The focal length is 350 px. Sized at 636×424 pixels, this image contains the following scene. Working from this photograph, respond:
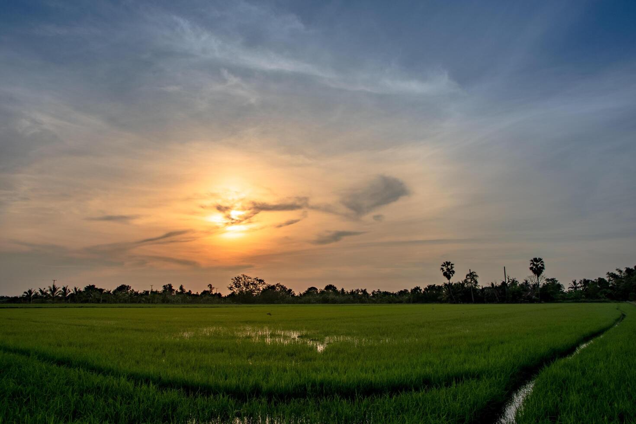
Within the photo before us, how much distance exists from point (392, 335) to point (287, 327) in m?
6.02

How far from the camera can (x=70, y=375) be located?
5.99 meters

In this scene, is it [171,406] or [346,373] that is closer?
[171,406]

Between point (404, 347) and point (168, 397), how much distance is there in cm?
631

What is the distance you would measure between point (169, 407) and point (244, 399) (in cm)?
105

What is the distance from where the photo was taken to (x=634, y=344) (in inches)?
390

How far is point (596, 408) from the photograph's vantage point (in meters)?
4.50

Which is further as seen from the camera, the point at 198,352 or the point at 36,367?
the point at 198,352

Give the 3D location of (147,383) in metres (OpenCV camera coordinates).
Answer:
(-2.82, 2.83, 5.81)

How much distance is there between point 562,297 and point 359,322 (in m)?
81.1

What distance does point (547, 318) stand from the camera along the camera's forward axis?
71.3ft

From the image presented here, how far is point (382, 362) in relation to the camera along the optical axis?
704cm

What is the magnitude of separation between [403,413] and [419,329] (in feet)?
38.5

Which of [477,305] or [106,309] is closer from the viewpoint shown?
[106,309]

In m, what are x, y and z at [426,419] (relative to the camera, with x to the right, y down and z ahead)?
(1.25, 2.40, 4.07)

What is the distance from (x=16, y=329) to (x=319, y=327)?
13.0 m

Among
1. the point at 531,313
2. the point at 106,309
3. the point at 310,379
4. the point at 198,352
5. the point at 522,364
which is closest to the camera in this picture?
the point at 310,379

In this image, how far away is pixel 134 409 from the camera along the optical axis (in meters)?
4.44

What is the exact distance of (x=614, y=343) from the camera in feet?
33.6

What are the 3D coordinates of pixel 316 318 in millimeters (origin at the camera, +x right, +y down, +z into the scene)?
(-131, 7182, 23703)

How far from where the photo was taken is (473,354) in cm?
792

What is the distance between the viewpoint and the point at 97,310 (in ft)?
125

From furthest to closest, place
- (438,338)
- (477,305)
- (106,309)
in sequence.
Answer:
(477,305), (106,309), (438,338)
